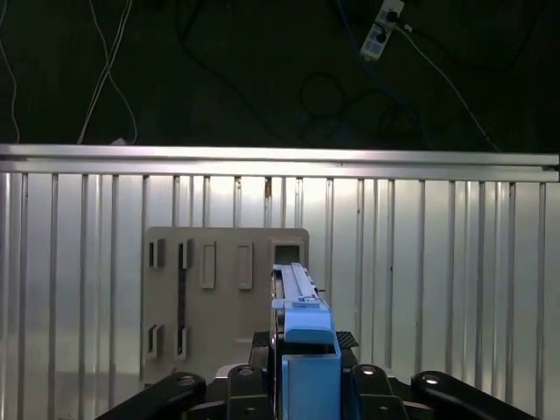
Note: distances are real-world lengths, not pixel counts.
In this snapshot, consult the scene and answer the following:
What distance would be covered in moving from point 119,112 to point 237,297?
43.12 inches

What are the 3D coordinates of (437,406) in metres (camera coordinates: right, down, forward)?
(0.048, 0.058, 0.104)

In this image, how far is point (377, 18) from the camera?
4.116 ft

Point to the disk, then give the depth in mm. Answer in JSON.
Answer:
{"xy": [301, 329], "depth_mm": 125}

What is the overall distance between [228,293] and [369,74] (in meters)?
1.092

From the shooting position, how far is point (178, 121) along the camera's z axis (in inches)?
49.69

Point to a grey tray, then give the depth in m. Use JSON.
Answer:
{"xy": [219, 297], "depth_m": 0.438}

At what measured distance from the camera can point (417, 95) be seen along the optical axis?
1255 mm

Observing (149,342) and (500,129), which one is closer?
(149,342)

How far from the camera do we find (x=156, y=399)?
3.79 inches

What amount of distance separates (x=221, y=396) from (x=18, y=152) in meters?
0.489

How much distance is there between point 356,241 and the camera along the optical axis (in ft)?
1.475

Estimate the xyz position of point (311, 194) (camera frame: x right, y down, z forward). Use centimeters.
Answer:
(4.3, -2.5, 44.9)

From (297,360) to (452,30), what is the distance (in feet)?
4.890

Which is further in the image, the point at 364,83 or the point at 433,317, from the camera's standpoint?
the point at 364,83

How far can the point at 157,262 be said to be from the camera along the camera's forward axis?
422 mm

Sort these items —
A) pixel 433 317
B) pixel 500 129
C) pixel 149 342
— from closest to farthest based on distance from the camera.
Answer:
pixel 149 342 < pixel 433 317 < pixel 500 129

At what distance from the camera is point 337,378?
119mm

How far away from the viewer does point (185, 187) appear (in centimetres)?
44.9
